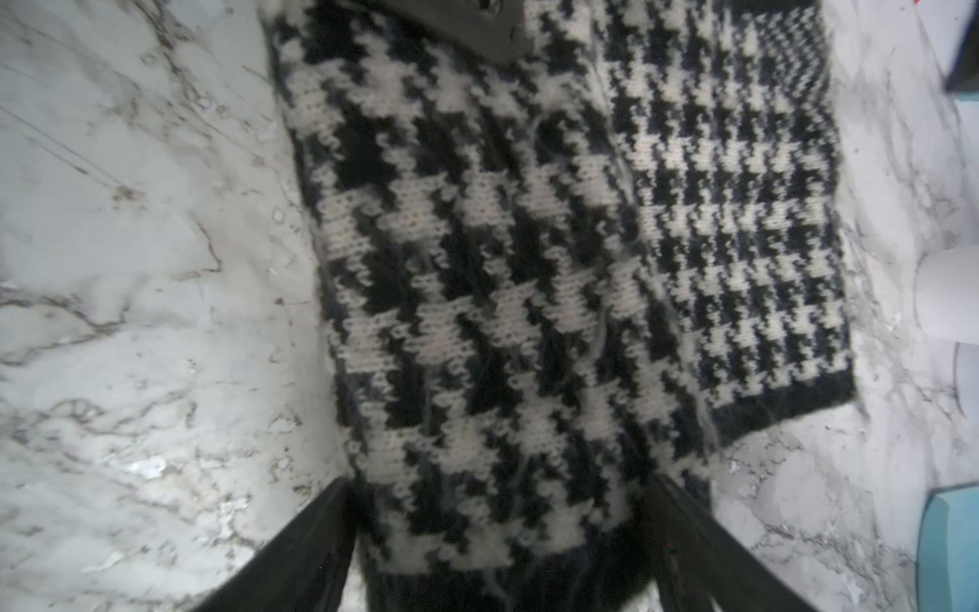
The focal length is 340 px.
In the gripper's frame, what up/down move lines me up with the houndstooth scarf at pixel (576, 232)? 62 mm up.
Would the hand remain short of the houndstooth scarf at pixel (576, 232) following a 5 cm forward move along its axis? Nope.
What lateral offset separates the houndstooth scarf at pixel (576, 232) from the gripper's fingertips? 23 mm right.
